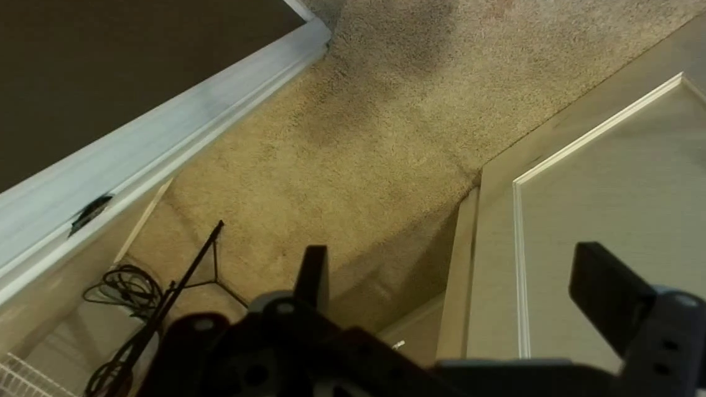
Along the camera's viewing axis, the spot at pixel (599, 318) is 0.14 metres out.
From where the picture was taken, the spot at pixel (502, 88) is about 1.25 metres away.
Between the spot at pixel (441, 145) and the spot at pixel (210, 236), the lens is nearest to the spot at pixel (441, 145).
Relative to the spot at pixel (525, 384), the spot at pixel (425, 250) is further back by 1.53 metres.
Looking through the camera, the spot at pixel (15, 90) is about 0.55 metres away.
The spot at pixel (599, 318) and the spot at pixel (525, 384) are 0.07 metres apart.
The spot at pixel (441, 145) and the spot at pixel (15, 90) are 1.07 metres apart.
